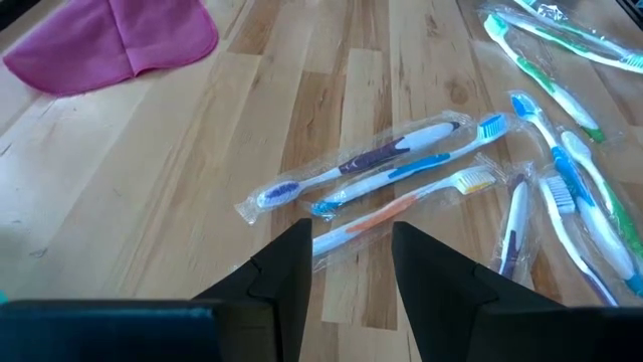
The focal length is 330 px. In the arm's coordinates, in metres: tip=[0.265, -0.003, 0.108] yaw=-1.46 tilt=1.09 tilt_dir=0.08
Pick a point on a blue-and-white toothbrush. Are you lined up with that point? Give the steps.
Blue-and-white toothbrush: pixel (606, 239)
Spot straight below the gripper: (332, 335)
Gap right in the image ≈ 0.181 m
Gap up in the image ≈ 0.057 m
Image right, in the arm's axes = (cos(yaw), sin(yaw)) = (cos(-1.46), sin(-1.46)) = (0.111, -0.994)
Image up, in the arm's axes = (-sin(yaw), cos(yaw)) = (0.994, 0.111)
Move = gap right × image right + gap up × image up = 0.181 × (0.111, -0.994) + 0.057 × (0.994, 0.111) = (0.077, -0.174) m
Goal = tip + move = (0.265, -0.003) + (0.077, -0.174) = (0.342, -0.177) m
Length of the move = √(0.077² + (-0.174)²) = 0.190 m
Lined up (within 0.02 m)? 0.190 ≥ 0.02, so no
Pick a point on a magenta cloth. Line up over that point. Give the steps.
Magenta cloth: pixel (105, 39)
Spot straight below the gripper: (332, 335)
Gap right in the image ≈ -0.226 m
Gap up in the image ≈ 0.266 m
Image right, in the arm's axes = (cos(yaw), sin(yaw)) = (cos(-1.46), sin(-1.46)) = (0.111, -0.994)
Image up, in the arm's axes = (-sin(yaw), cos(yaw)) = (0.994, 0.111)
Move = gap right × image right + gap up × image up = -0.226 × (0.111, -0.994) + 0.266 × (0.994, 0.111) = (0.239, 0.254) m
Goal = tip + move = (0.265, -0.003) + (0.239, 0.254) = (0.504, 0.251) m
Length of the move = √(0.239² + 0.254²) = 0.349 m
Lined up before moving (within 0.02 m)? 0.349 ≥ 0.02, so no
